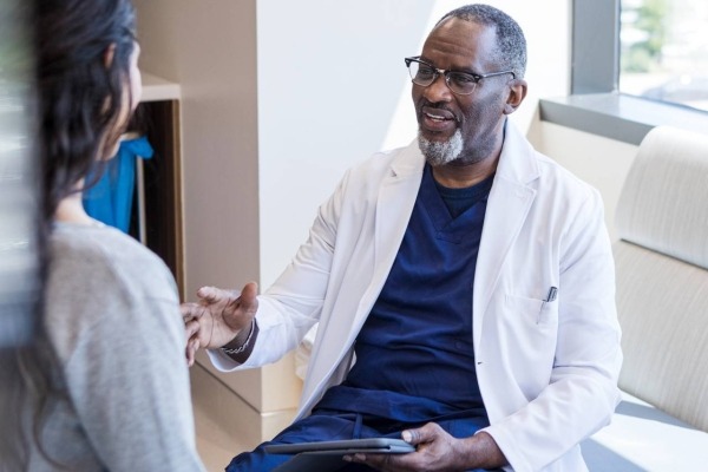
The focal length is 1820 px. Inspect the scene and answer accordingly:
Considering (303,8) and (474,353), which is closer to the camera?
(474,353)

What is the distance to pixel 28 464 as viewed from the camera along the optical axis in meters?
1.65

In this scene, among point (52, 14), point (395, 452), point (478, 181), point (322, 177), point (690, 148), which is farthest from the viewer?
point (322, 177)

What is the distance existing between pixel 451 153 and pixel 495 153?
13 cm

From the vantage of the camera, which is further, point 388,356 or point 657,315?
point 657,315

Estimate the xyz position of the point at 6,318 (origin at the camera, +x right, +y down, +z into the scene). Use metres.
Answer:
(-0.30, 0.07, 1.58)

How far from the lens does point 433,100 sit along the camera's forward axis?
331cm

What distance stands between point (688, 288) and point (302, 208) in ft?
3.88

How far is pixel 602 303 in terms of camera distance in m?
3.14

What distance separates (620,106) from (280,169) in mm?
999

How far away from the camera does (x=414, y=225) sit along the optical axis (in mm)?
3349

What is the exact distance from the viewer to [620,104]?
5067 millimetres

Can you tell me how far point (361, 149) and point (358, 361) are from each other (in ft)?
5.15

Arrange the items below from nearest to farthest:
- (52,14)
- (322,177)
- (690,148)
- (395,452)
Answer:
(52,14)
(395,452)
(690,148)
(322,177)

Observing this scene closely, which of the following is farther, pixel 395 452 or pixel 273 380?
pixel 273 380

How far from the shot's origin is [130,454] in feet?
5.37

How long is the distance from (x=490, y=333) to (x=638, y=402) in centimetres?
100

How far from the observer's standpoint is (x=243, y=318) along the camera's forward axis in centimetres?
310

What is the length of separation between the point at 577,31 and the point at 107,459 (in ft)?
12.3

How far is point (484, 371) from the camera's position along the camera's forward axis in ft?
10.3

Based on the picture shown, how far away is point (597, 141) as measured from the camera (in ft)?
16.0

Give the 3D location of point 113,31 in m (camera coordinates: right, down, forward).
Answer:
(-0.22, -0.19, 1.64)

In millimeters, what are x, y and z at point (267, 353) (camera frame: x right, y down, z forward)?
(-156, 211, 3260)
